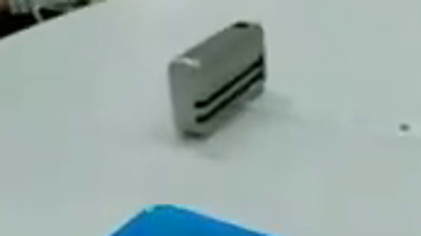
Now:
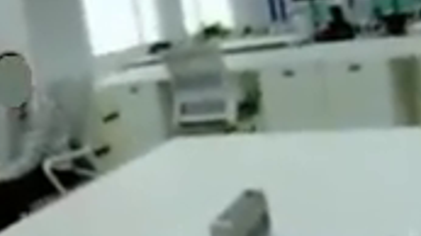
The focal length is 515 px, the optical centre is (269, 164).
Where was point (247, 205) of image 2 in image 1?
[232, 40]
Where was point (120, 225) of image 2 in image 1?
[74, 61]
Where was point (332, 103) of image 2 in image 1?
out of view
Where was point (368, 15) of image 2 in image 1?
out of view
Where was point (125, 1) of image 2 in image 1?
out of view
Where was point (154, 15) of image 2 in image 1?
out of view
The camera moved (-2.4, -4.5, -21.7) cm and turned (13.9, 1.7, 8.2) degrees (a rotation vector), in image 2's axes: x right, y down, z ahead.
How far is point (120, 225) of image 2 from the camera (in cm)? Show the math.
In image 1: (74, 61)
Lens distortion: too large to triangulate
Depth ≈ 83.9 cm
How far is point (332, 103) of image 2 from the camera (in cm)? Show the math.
In image 1: out of view, so can't triangulate
Depth ≈ 290.9 cm
